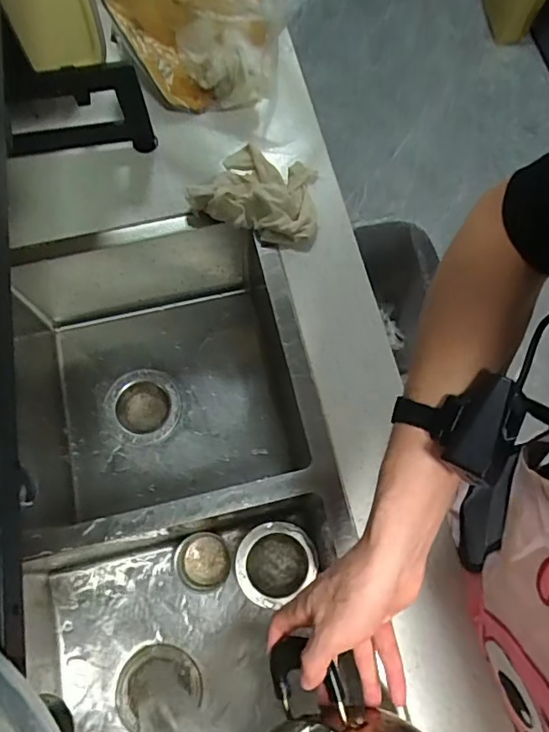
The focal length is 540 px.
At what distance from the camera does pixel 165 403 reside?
31.34 inches

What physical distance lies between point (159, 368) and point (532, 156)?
1734mm

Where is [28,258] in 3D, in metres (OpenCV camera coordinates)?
(-0.297, -0.130, 0.648)

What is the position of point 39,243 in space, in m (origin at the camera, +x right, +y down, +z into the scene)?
(-0.292, -0.153, 0.668)

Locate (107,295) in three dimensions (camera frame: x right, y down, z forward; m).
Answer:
(-0.237, -0.100, 0.764)

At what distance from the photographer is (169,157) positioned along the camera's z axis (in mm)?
713

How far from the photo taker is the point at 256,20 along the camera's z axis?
23.83 inches

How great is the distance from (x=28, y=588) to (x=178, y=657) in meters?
0.21

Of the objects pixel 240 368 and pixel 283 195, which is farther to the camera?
pixel 240 368

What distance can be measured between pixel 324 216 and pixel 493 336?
36.2 centimetres

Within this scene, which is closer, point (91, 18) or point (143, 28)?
point (91, 18)

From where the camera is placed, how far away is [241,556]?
0.71 m

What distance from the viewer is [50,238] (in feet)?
2.20

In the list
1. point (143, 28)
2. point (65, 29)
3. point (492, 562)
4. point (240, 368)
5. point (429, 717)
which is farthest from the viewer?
point (240, 368)

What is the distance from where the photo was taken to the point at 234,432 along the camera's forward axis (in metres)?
0.77

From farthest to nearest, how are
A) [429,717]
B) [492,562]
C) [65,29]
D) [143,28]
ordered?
[143,28], [65,29], [429,717], [492,562]

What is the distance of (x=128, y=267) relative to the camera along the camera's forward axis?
0.71 meters

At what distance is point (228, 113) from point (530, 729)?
72.2cm

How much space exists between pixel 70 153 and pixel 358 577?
596 mm

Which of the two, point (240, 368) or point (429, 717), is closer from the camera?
point (429, 717)

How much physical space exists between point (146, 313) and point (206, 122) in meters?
0.28

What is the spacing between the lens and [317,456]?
0.59 m

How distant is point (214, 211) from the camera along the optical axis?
652 mm
